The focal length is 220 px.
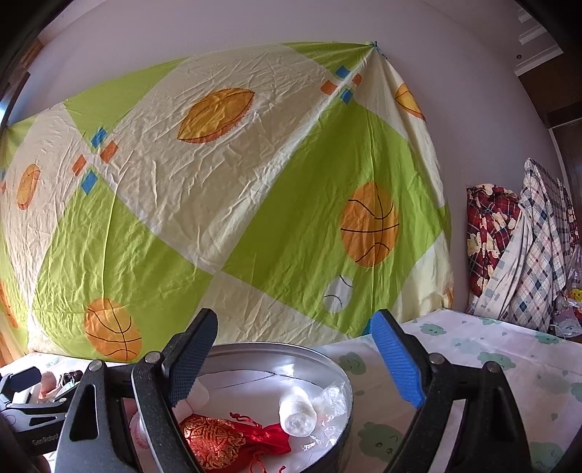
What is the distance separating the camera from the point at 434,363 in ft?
0.212

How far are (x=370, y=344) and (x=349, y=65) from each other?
0.643 meters

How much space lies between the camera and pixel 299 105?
380 millimetres

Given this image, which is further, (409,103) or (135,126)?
(409,103)

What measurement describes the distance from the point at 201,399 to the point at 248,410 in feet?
0.216

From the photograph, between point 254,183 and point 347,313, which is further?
point 347,313

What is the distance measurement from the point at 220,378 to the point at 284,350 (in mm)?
116

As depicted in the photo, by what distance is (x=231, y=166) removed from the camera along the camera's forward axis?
1.161 feet

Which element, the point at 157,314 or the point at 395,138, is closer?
the point at 157,314

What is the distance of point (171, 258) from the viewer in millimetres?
333

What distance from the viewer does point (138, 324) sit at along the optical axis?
32.5 centimetres

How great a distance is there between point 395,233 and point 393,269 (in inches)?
2.96

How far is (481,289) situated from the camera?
44.6 centimetres

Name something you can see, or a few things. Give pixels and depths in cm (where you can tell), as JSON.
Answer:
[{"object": "gauze roll", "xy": [297, 411], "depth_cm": 16.2}, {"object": "tin", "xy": [291, 349], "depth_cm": 29.2}, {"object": "pouch", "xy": [217, 441]}]

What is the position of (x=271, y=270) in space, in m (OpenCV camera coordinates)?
(-0.039, 0.035, 0.395)

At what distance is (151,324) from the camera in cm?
33.4

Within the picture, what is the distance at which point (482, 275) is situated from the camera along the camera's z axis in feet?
1.461

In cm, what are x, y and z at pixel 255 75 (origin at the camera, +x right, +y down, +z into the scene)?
(-7.9, -36.5, 35.8)
